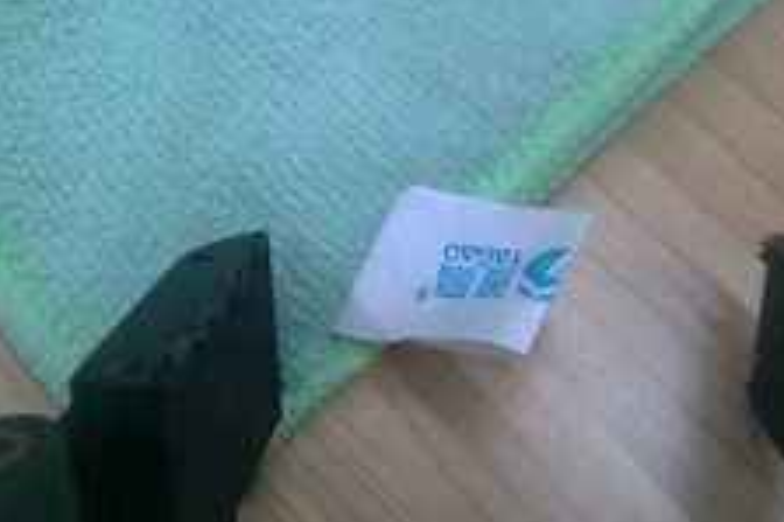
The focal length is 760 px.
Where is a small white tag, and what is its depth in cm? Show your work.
Location: (463, 268)
Edge pixels: (365, 259), (559, 288)
Size in the image = sqrt((559 - 365)**2 + (288 - 259)**2) = 196 px
Real size ~ 2.4 cm
Depth = focal length * real size / size in the image = 760 * 2.4 / 196 = 9.3 cm
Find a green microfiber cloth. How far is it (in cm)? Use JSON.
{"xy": [166, 33], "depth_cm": 12.7}
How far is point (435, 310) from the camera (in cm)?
9.5
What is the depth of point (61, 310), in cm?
11.1
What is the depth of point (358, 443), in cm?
10.3
